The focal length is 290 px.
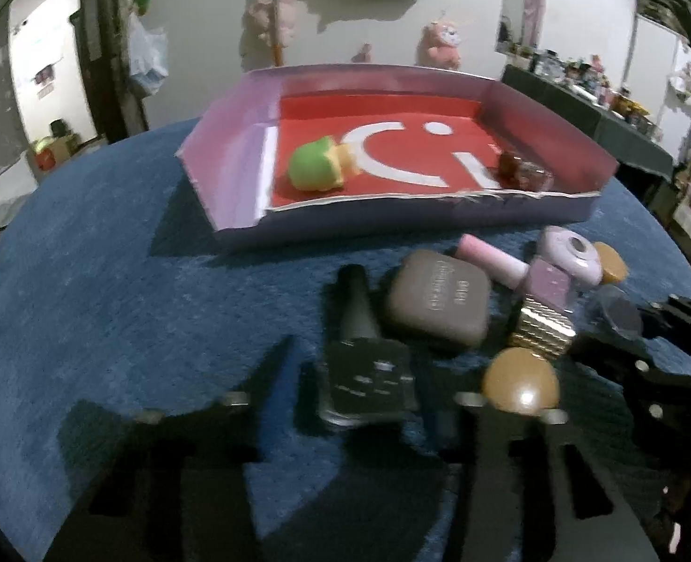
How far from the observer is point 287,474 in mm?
92

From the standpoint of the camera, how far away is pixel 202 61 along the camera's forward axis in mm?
878

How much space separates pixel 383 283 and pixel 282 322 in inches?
2.21

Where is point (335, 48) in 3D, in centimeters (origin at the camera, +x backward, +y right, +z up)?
(-95.9, -4.8, 101.0)

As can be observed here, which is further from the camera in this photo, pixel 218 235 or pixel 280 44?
pixel 280 44

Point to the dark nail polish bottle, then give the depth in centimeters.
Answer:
(365, 369), 10.3 centimeters

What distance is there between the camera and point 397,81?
0.912ft

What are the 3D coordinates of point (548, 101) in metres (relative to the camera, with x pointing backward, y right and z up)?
(-0.860, 0.909, 0.794)

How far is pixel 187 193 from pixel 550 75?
1.643 metres

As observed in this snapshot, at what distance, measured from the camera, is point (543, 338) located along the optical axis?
10.8 cm

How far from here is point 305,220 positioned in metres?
0.141

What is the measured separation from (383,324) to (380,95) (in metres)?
0.280

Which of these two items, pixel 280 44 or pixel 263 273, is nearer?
pixel 263 273

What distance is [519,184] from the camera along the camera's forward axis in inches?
8.31

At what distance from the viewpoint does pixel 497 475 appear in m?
0.047

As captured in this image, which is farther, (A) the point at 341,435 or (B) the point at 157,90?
(B) the point at 157,90

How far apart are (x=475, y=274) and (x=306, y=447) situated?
111 mm

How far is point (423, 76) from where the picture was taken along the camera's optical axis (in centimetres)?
27.5
